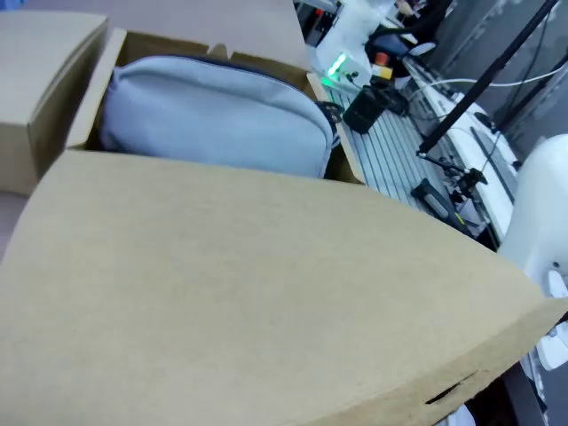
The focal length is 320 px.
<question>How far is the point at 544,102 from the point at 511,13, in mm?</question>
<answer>974 mm</answer>
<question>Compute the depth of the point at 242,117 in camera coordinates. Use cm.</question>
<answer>24.0 cm</answer>
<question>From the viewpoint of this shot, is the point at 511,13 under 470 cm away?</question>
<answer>Yes</answer>
